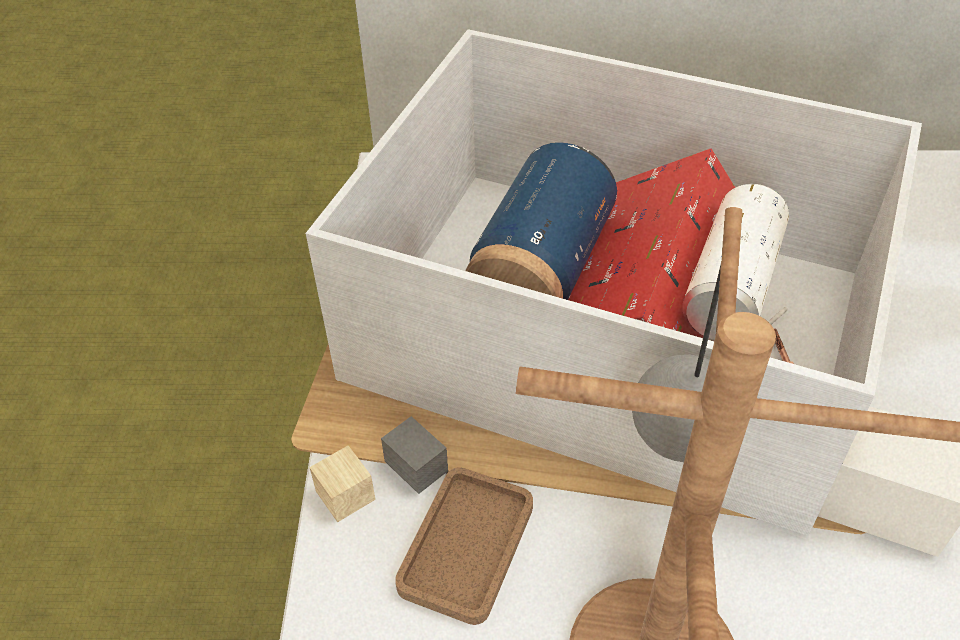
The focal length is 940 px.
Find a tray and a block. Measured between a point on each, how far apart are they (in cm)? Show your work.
Tray: pixel (465, 546), depth ≈ 70.3 cm
Block: pixel (343, 483), depth ≈ 70.5 cm
Difference in the image plane ≈ 10.2 cm
Depth difference = 70.5 - 70.3 = 0.2 cm
Straight-line distance = √(difference in the image plane² + depth difference²) = √(10.2² + 0.2²) = 10.2 cm
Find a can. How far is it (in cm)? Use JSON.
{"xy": [753, 257], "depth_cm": 66.7}
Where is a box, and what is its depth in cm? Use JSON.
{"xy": [898, 490], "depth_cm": 65.8}
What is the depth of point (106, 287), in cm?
220.6
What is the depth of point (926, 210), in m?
0.95
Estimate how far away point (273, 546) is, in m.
1.74
